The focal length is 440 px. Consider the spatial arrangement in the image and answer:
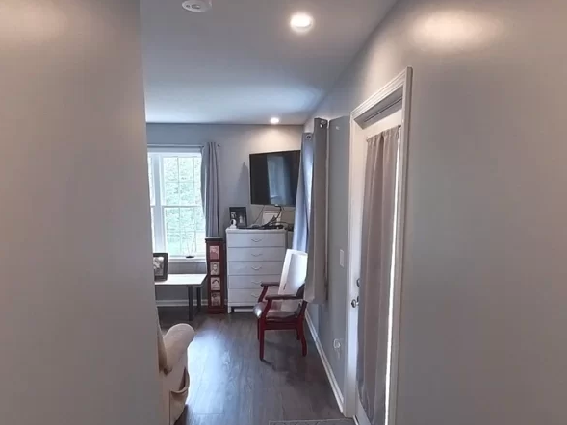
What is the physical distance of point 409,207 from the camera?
1770 millimetres

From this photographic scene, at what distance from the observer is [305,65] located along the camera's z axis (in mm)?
3106

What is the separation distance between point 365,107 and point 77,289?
6.05 feet

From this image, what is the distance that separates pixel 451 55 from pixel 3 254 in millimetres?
1361

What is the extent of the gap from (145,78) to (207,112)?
4.75 feet

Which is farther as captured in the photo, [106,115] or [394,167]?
[394,167]

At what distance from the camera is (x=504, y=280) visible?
1.08 metres

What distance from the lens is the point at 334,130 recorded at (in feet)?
11.5

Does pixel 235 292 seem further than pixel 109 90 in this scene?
Yes

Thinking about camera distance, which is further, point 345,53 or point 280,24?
point 345,53

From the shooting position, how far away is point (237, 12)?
2.15 meters

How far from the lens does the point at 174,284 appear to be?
514 centimetres

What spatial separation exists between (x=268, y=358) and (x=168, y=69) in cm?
258

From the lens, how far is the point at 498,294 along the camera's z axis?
1.11 m

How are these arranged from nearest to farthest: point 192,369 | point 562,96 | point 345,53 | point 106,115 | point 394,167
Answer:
point 562,96 → point 106,115 → point 394,167 → point 345,53 → point 192,369

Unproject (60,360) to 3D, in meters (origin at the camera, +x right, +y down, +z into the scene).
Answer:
(-0.52, 0.34, 1.00)

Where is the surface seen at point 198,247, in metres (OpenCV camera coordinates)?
(-1.15, 0.50, 5.97)

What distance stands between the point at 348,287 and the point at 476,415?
177 centimetres

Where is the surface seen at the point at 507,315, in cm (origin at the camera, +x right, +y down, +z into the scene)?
(55, 26, 106)

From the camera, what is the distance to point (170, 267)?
19.1 feet

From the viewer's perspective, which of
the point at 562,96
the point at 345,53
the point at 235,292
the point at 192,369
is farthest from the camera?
the point at 235,292

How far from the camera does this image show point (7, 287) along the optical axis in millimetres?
805

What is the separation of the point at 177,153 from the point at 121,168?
4468 mm
